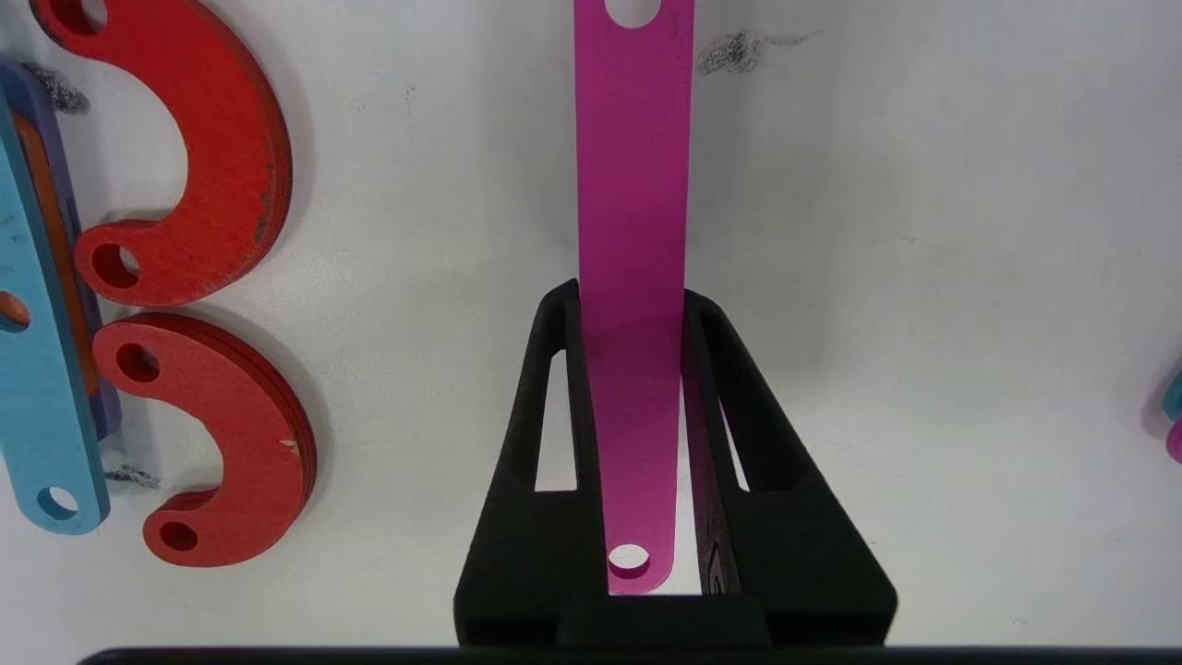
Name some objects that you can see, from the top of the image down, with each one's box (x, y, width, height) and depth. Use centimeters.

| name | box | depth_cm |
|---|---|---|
| red curved piece | [30, 0, 263, 307] | 12.2 |
| light blue flat bar | [0, 113, 109, 422] | 13.8 |
| red curved piece | [94, 313, 223, 254] | 14.2 |

